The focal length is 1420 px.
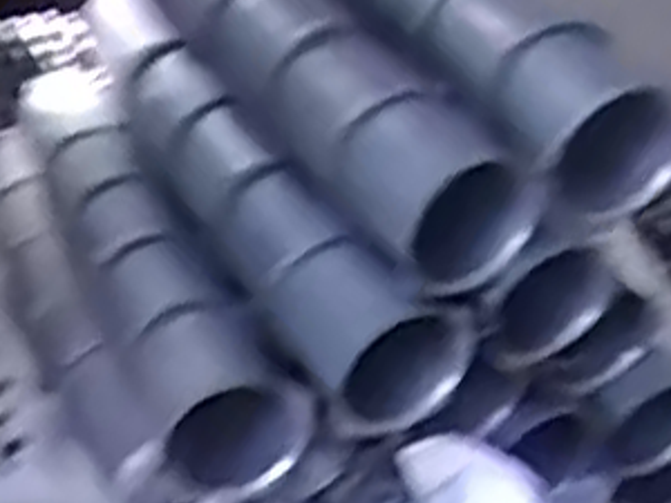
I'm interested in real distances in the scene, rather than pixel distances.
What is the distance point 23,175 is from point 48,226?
0.116 meters

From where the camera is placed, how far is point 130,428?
52.22 inches

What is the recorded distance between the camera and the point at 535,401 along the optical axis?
4.685 feet

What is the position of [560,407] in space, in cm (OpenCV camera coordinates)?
(22.5, 15.7, 142.8)

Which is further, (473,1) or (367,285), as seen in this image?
(473,1)

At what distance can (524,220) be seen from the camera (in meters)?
1.246

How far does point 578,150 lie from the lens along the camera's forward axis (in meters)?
1.388

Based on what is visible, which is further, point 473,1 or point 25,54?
point 25,54

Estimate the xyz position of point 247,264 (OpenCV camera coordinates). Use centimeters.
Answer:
(-8.9, 1.3, 142.4)

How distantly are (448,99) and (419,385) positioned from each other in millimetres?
252

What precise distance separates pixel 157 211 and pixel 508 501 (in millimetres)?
462

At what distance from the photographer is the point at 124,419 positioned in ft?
4.371

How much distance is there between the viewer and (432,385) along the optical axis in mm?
1249

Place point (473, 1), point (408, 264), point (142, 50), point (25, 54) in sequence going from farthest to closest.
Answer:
point (25, 54) → point (142, 50) → point (473, 1) → point (408, 264)

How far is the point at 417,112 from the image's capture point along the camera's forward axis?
1201 mm

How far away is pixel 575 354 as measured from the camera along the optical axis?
4.531 feet

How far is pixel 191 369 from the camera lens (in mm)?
1268

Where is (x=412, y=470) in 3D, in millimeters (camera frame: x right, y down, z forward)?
(72, 206, 1338)

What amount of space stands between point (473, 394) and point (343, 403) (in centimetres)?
21.3

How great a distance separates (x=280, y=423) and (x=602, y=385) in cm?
34.7

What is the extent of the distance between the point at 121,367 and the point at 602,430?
48.8 cm

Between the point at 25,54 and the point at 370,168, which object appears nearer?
the point at 370,168

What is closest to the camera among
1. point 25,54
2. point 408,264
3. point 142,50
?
point 408,264
